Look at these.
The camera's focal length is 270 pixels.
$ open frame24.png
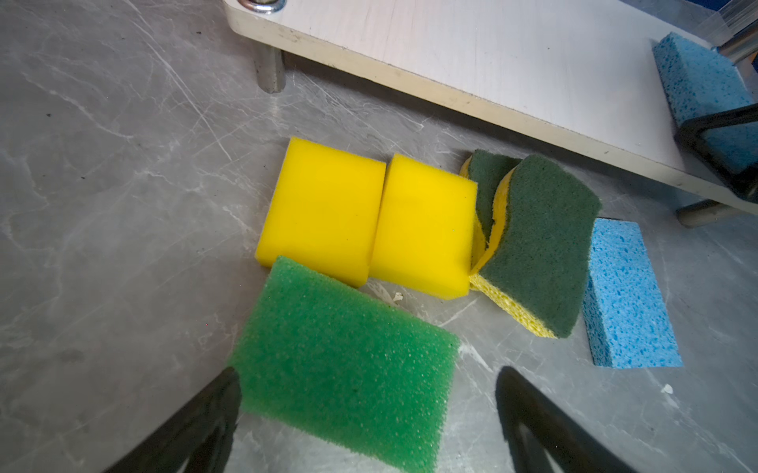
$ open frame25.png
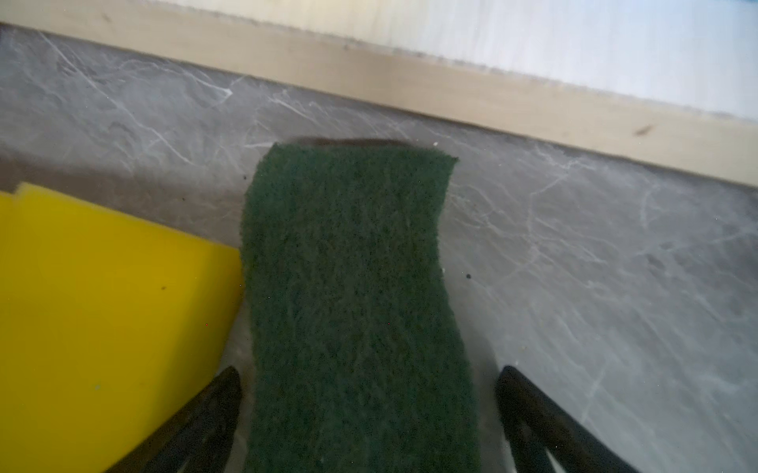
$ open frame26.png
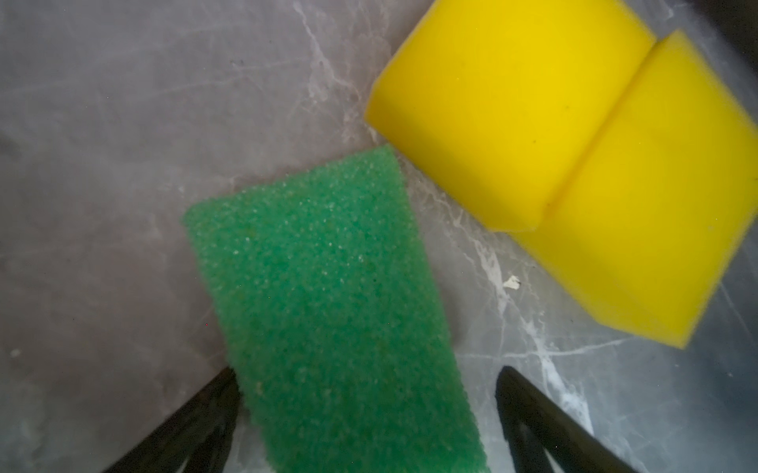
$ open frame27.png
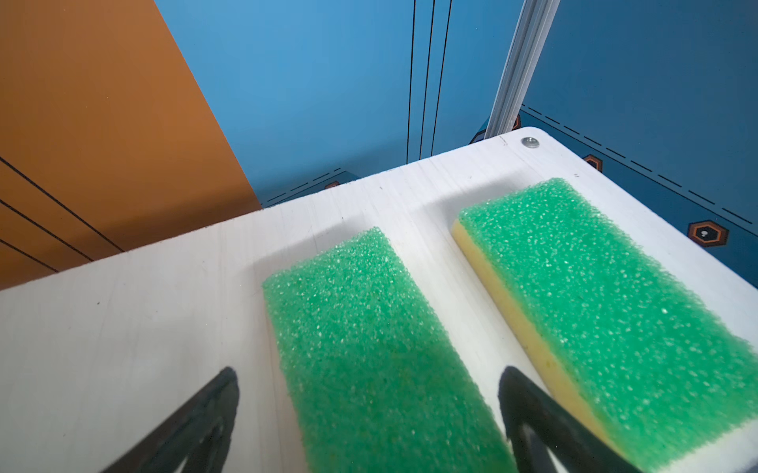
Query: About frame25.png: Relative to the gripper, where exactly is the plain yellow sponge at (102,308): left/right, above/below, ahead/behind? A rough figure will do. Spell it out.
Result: Left by eight centimetres / up by three centimetres / back by zero centimetres.
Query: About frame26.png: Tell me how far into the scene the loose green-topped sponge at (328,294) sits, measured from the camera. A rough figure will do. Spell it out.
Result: Eight centimetres.
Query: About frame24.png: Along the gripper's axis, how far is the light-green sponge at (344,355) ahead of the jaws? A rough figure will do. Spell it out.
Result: Four centimetres.
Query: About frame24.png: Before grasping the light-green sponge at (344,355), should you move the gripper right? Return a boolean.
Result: False
